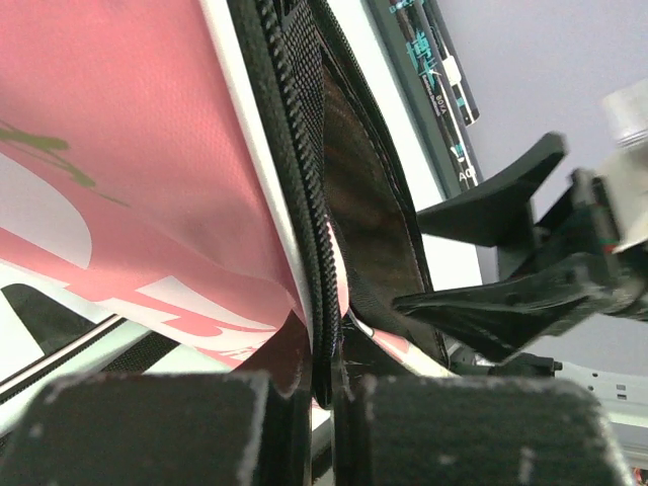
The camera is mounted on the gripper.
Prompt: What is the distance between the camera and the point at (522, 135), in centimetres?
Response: 75.7 cm from the camera.

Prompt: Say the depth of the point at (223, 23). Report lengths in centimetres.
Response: Estimated at 6.3 cm.

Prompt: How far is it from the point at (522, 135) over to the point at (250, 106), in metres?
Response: I'd say 0.815 m.

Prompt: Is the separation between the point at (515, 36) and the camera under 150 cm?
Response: Yes.

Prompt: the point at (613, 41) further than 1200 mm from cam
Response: No.

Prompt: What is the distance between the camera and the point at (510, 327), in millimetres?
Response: The depth is 239 mm.

